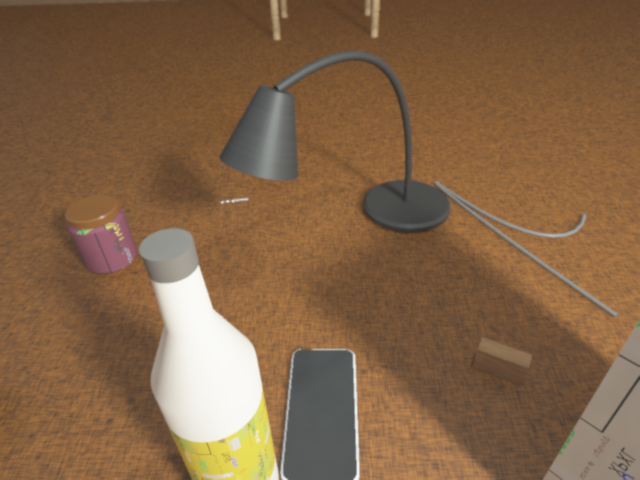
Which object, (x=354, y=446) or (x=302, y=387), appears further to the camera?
(x=302, y=387)

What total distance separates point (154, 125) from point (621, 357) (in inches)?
43.75

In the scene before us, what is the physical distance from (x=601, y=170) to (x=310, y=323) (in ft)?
2.262

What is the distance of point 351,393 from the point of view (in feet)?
1.663

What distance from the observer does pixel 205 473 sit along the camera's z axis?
35.2cm

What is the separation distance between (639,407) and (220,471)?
29.5 cm

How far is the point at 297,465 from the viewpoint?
1.462 ft

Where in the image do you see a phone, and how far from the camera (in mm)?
[321,417], 485 mm

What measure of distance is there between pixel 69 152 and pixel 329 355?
2.728 feet

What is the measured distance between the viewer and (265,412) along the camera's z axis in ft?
1.204

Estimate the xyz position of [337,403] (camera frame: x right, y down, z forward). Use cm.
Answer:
(1.9, 18.2, 49.8)

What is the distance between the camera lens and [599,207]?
79.2 centimetres

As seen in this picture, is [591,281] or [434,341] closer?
[434,341]

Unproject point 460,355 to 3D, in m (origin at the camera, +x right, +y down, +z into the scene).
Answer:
(0.173, 0.143, 0.553)

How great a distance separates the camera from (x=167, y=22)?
2044 millimetres

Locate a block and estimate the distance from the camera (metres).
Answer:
[502, 361], 0.510 metres

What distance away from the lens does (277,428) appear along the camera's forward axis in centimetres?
48.6

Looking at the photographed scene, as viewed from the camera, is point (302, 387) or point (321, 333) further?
point (321, 333)

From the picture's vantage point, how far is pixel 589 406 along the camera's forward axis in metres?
0.308
